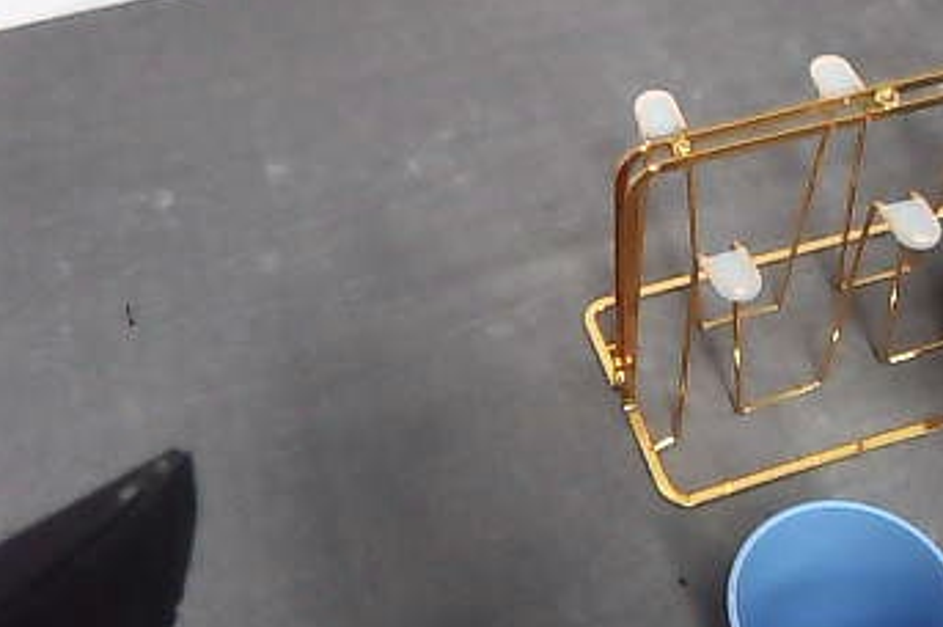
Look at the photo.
Prompt: Where does the ribbed blue plastic cup at <848, 603> sit, left or right, with respect to the gripper?
Options: left | right
Response: right

Prompt: Estimate depth: the ribbed blue plastic cup at <848, 603>.
Options: 0.095 m | 0.497 m | 0.286 m | 0.164 m
Response: 0.497 m

